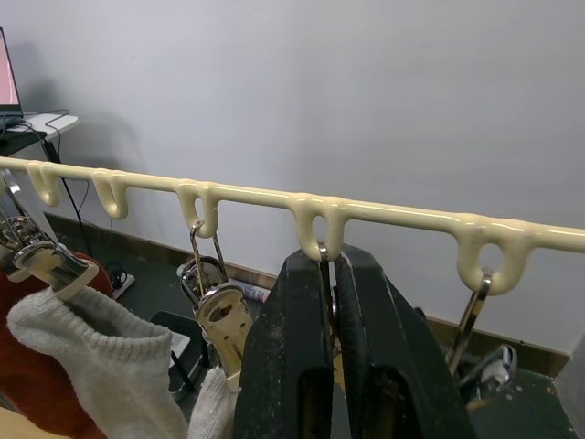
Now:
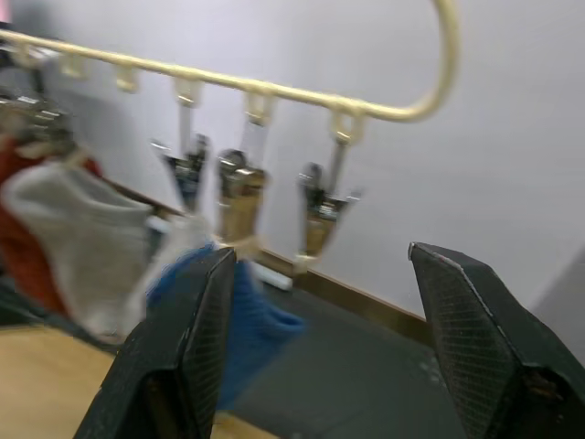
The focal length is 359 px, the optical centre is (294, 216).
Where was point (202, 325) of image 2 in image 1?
on the gripper
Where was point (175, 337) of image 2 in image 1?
on the gripper
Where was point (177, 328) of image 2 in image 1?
on the gripper
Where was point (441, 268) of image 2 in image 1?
on the gripper
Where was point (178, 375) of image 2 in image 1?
on the gripper
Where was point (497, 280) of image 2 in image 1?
on the gripper
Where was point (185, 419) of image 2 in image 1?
on the gripper
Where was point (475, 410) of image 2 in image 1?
on the gripper
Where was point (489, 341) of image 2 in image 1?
on the gripper
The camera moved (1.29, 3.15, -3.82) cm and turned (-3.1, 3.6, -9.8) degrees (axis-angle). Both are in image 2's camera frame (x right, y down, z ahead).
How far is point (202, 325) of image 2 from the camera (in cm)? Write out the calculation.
Same point in image 1: it moves with the camera, so can't triangulate
Depth ≈ 7.0 cm
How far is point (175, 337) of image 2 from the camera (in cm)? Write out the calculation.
Same point in image 1: it moves with the camera, so can't triangulate
Depth ≈ 6.4 cm
